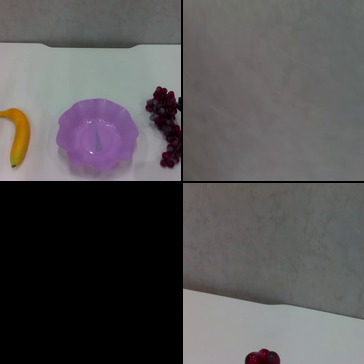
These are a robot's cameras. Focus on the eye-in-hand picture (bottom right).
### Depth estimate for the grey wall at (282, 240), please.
The depth is 52.1 centimetres.

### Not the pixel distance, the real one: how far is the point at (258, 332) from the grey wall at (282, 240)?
That's roughly 21.1 centimetres.

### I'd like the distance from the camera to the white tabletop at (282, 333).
Looks like 44.1 centimetres.

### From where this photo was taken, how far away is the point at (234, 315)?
49.5 centimetres from the camera.

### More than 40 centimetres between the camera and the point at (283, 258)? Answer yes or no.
yes

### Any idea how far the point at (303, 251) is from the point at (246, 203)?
Roughly 16.9 centimetres.

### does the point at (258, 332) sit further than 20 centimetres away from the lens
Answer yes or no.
yes

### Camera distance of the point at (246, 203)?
Around 51.9 centimetres.

